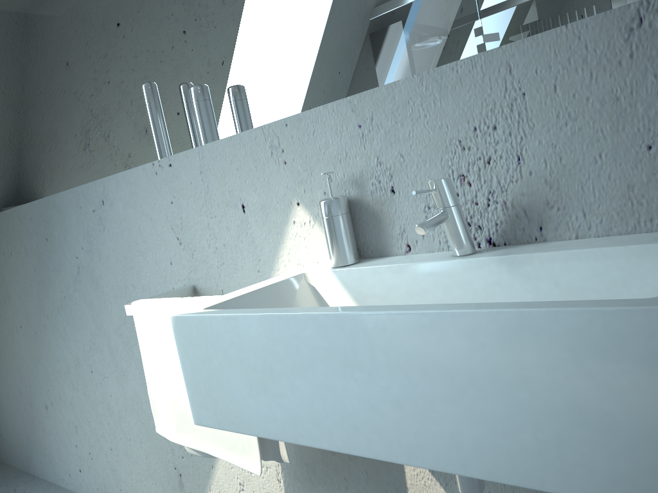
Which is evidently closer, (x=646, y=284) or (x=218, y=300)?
(x=646, y=284)

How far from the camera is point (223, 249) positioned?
149cm

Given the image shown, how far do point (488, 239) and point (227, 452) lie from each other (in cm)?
77

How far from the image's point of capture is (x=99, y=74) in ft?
6.21

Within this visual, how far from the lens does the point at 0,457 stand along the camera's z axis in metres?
2.96

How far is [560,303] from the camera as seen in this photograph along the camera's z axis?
58cm

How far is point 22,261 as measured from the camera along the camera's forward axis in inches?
90.5

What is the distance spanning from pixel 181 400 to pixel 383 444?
78 centimetres

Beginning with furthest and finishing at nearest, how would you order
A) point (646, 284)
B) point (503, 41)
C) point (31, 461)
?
point (31, 461) > point (503, 41) > point (646, 284)

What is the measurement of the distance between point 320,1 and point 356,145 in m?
0.38

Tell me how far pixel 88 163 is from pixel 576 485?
1.93m

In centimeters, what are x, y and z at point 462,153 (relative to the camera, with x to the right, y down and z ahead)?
(24, -17, 102)

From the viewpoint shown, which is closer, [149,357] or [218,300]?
[218,300]

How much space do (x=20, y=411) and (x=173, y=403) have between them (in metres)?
1.67

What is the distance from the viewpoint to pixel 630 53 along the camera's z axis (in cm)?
82

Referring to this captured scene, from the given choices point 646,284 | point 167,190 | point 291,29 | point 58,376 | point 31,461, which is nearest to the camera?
point 646,284

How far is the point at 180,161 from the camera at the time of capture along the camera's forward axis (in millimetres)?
1527

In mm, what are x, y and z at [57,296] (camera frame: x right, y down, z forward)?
(-1030, 191, 2162)

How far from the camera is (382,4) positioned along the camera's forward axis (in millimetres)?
1190

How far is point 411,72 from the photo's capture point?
3.87 ft

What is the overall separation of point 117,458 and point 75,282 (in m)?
0.68

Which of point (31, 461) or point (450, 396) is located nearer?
point (450, 396)

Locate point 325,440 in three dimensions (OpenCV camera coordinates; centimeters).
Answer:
(-1, 27, 81)
